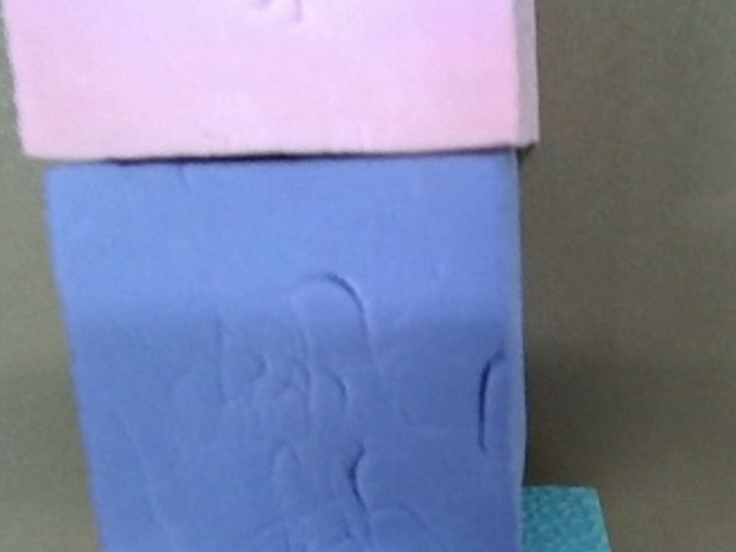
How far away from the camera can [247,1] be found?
10.5cm

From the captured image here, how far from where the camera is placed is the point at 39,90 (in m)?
0.111

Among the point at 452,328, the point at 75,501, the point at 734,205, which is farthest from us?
the point at 75,501

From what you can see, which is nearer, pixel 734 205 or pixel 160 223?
pixel 160 223

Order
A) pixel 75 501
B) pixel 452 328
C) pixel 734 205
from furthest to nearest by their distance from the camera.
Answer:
pixel 75 501 > pixel 734 205 > pixel 452 328

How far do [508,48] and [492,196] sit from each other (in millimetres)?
17

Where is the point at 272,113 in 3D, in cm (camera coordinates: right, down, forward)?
(-1.1, -1.9, 10.7)

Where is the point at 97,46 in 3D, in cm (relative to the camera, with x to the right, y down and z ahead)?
(-3.1, -2.6, 10.9)

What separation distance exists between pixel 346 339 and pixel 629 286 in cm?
7.0

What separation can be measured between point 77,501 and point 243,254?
0.337 feet

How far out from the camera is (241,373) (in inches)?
4.51

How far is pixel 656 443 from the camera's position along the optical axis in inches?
6.38

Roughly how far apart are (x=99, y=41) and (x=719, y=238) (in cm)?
10.7

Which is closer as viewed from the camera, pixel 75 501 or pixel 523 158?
pixel 523 158

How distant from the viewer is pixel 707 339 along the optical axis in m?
0.157

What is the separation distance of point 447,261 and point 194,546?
0.053 m

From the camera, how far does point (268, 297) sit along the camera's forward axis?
0.112 m

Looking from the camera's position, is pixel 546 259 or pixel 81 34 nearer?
pixel 81 34

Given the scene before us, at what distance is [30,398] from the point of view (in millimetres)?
187

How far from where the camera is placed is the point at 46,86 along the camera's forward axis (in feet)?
0.365

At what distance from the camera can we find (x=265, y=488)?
117 mm

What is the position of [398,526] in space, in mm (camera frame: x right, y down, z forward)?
(4, 33, 114)

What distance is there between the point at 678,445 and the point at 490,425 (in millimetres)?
70
